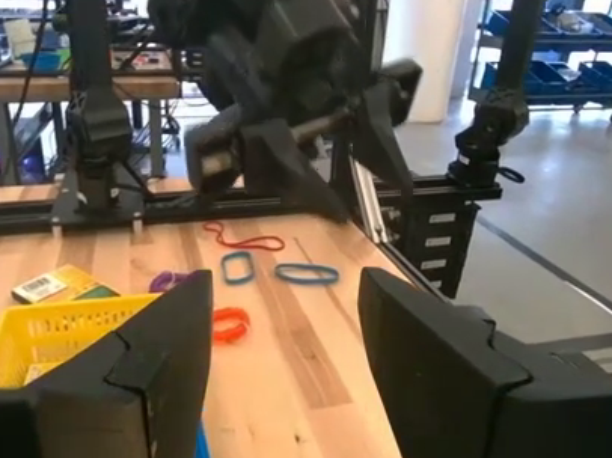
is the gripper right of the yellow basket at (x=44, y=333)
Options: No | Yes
Yes
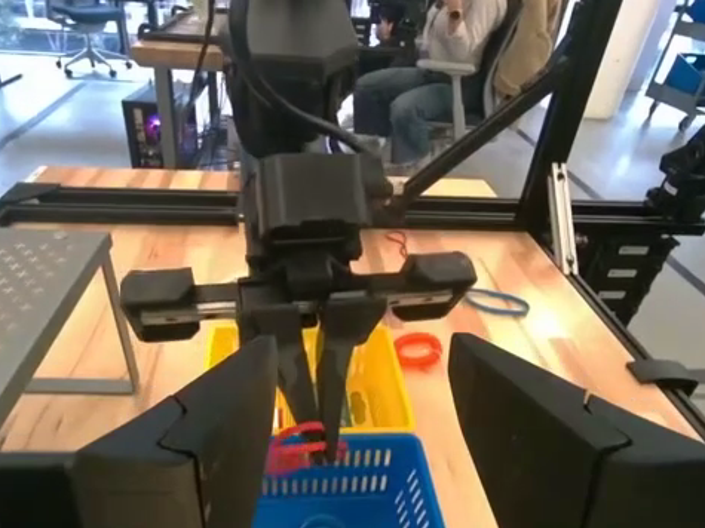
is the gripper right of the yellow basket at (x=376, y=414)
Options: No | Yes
No
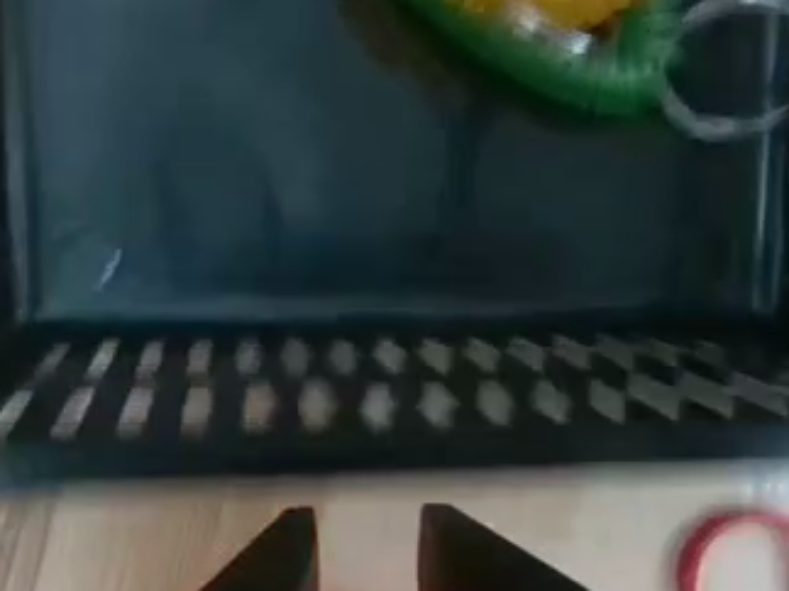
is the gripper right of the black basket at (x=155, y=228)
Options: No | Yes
Yes
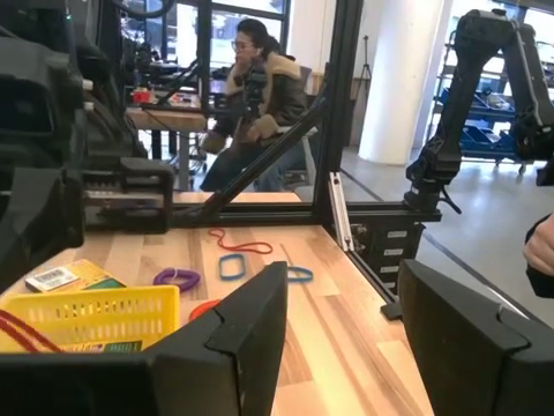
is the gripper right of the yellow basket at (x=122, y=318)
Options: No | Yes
Yes
